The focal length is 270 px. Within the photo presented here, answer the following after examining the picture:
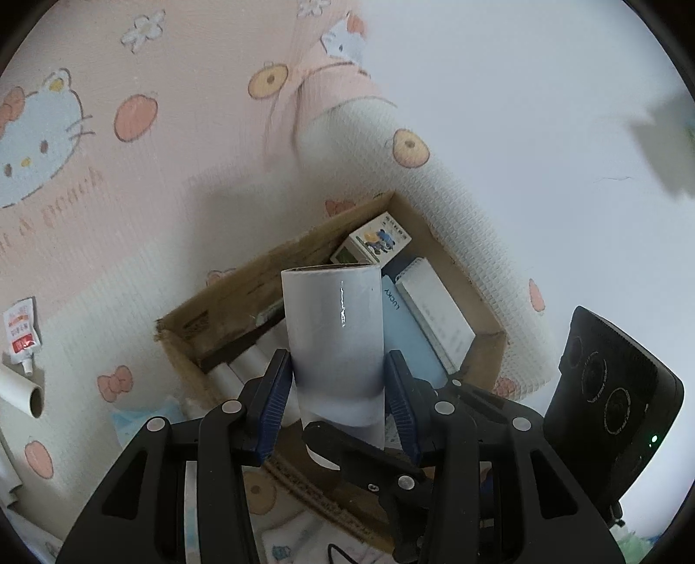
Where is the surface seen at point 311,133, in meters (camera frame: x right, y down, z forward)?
(-0.050, -0.237, 0.355)

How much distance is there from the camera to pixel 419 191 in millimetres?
310

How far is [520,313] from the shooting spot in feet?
0.983

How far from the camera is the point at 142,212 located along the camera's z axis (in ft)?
0.994

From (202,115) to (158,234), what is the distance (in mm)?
191

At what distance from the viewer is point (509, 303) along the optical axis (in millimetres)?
303

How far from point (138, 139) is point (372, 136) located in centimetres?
32.9

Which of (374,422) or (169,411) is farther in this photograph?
(169,411)

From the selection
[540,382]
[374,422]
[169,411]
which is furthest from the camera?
[540,382]

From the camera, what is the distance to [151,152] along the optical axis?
269mm

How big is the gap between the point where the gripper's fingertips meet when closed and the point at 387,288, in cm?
17.2

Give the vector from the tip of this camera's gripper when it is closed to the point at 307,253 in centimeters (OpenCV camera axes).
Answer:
(-3.4, -6.8, 11.4)

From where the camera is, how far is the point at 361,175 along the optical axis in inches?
13.44

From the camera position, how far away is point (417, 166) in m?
0.307

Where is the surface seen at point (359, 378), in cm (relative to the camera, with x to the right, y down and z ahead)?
(0.6, 3.6, 10.6)

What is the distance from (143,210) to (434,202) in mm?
414

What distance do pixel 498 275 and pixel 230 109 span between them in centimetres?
46.1

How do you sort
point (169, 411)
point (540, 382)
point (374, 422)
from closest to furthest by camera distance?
point (374, 422) → point (169, 411) → point (540, 382)

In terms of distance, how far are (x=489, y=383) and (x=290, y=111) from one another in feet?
1.576

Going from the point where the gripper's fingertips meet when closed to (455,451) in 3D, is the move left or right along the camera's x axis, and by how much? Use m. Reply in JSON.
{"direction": "right", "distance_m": 0.028}

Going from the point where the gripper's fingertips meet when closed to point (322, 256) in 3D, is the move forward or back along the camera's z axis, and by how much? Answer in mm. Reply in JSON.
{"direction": "forward", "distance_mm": 150}

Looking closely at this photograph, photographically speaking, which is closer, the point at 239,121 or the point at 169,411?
the point at 169,411

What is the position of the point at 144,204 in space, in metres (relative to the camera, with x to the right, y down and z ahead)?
(-0.299, -0.128, 0.301)

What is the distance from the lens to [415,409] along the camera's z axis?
0.249 ft

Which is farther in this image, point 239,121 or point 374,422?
point 239,121

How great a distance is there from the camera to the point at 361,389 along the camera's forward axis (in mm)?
107

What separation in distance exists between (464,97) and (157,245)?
1.716 feet
